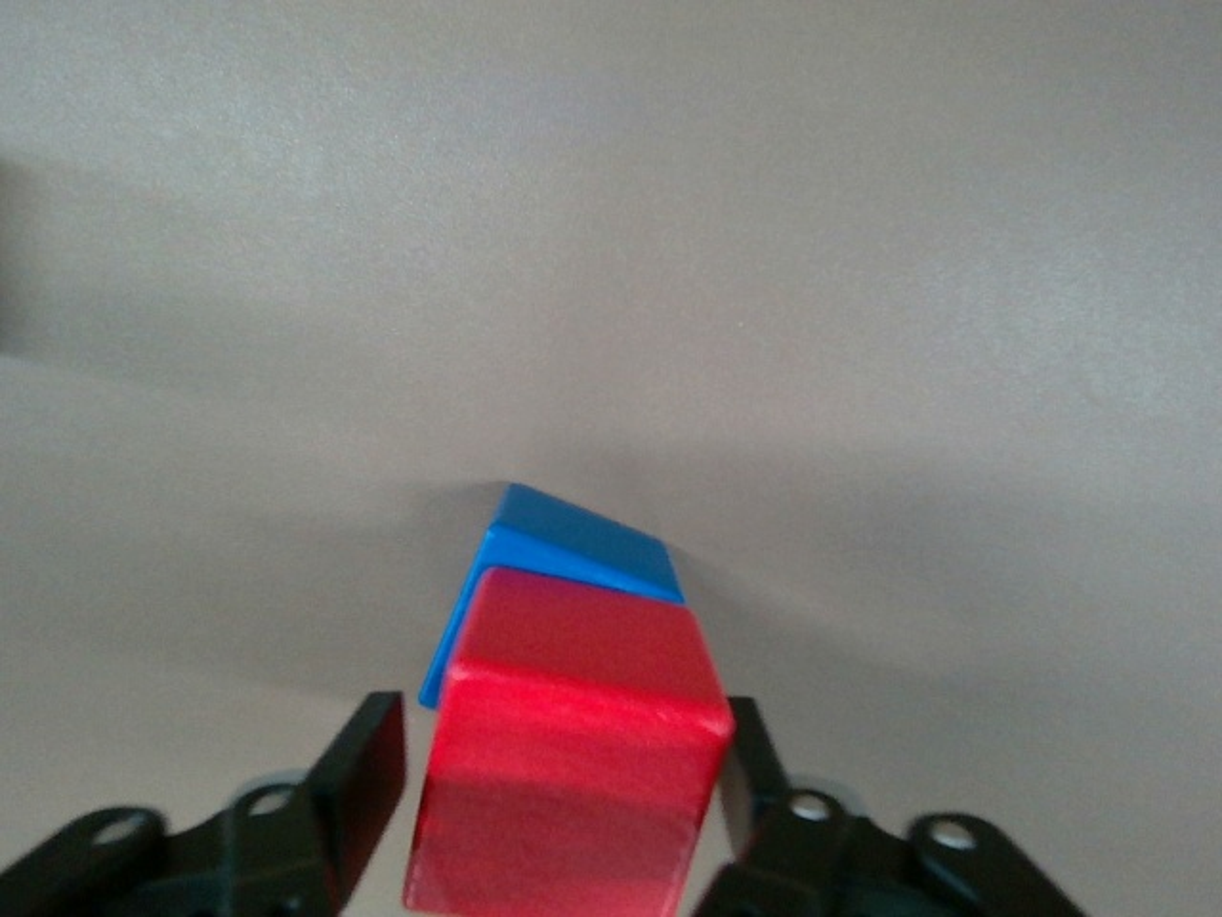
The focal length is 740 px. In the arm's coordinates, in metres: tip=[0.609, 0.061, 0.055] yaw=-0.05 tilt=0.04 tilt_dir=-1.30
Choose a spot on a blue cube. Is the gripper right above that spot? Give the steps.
Blue cube: at (571, 556)
Going straight down, the gripper lands at: (567, 730)
Offset right in the image ≈ 0.001 m
Offset up in the image ≈ 0.035 m
Image right, in the arm's axes = (cos(yaw), sin(yaw)) = (cos(-0.05), sin(-0.05)) = (0.999, -0.050)
Image up, in the arm's axes = (-sin(yaw), cos(yaw)) = (0.050, 0.999)
Move = offset right × image right + offset up × image up = 0.001 × (0.999, -0.050) + 0.035 × (0.050, 0.999) = (0.003, 0.035) m
Target = tip + move = (0.609, 0.061) + (0.003, 0.035) = (0.612, 0.096) m
Distance to move = √(0.003² + 0.035²) = 0.035 m
Lined up (within 0.02 m)? 0.035 ≥ 0.02, so no
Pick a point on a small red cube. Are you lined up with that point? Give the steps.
Small red cube: at (568, 763)
Going straight down, the gripper lands at: (567, 730)
Offset right in the image ≈ 0.002 m
Offset up in the image ≈ 0.013 m (as if seen from straight overhead; perspective puts the point's pixel below the landing spot)
Image right, in the arm's axes = (cos(yaw), sin(yaw)) = (cos(-0.05), sin(-0.05)) = (0.999, -0.050)
Image up, in the arm's axes = (-sin(yaw), cos(yaw)) = (0.050, 0.999)
Move = offset right × image right + offset up × image up = 0.002 × (0.999, -0.050) + 0.013 × (0.050, 0.999) = (0.003, 0.013) m
Target = tip + move = (0.609, 0.061) + (0.003, 0.013) = (0.612, 0.074) m
Distance to move = √(0.003² + 0.013²) = 0.013 m
Lined up (within 0.02 m)? 0.013 < 0.02, so yes
